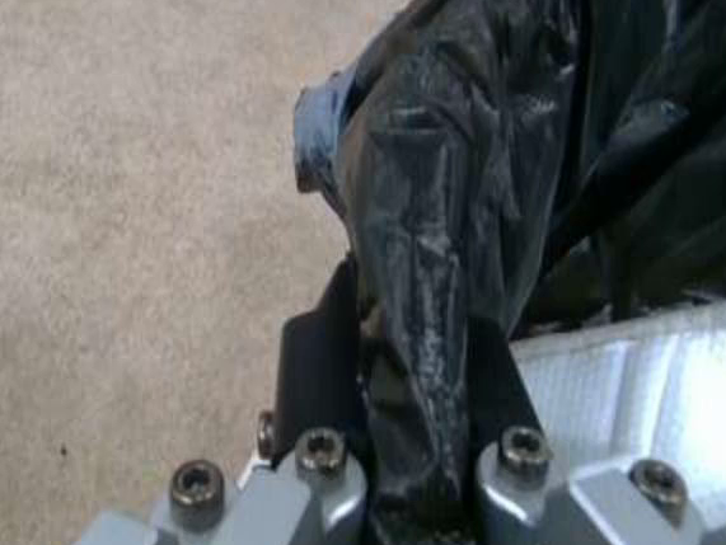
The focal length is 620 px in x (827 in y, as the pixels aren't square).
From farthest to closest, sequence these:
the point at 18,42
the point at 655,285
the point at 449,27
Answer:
1. the point at 18,42
2. the point at 655,285
3. the point at 449,27

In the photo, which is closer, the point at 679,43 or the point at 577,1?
the point at 577,1

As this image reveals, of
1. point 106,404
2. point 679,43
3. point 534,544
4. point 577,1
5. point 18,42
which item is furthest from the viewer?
point 18,42

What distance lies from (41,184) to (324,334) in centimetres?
62.0

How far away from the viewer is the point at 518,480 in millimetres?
95

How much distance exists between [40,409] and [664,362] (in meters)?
0.461

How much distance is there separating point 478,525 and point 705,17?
0.419 ft

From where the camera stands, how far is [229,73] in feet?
2.816

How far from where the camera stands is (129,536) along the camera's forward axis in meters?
0.078

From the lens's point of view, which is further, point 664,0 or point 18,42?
point 18,42

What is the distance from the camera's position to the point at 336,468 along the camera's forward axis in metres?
0.095

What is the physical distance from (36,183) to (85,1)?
327 millimetres

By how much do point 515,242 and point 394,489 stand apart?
79 millimetres

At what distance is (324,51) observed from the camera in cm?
96.2

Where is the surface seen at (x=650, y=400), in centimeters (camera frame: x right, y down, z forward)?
(9.6, 3.3, 21.3)

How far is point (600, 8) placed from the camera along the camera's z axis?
6.08 inches

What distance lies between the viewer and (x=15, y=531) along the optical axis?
42.6 cm

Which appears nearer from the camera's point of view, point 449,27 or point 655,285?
point 449,27

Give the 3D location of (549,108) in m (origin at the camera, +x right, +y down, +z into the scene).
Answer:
(0.045, -0.030, 0.154)

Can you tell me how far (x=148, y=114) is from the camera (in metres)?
0.755

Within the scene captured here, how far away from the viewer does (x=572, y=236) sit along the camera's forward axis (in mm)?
199

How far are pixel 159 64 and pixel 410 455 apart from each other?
814 millimetres

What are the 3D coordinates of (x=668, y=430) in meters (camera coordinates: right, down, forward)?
(0.100, 0.039, 0.208)
